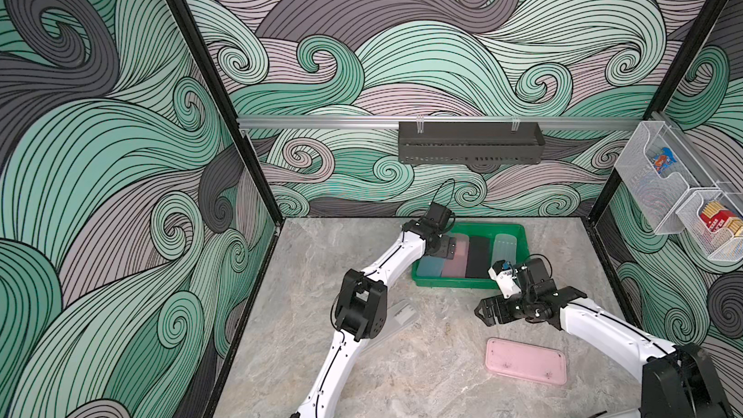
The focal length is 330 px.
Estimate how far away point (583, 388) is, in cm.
85.0
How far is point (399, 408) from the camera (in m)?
0.82
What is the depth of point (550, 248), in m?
1.15
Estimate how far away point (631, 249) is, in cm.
106.5
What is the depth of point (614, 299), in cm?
102.5
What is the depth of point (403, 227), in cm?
80.2
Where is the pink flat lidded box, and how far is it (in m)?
(545, 365), 0.855 m
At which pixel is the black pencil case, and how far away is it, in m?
(478, 256), 1.106 m
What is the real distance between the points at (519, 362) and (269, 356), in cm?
66.9
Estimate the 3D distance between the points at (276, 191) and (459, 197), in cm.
65.8
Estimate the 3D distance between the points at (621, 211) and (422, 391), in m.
0.87
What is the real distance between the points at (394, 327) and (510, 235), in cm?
51.3
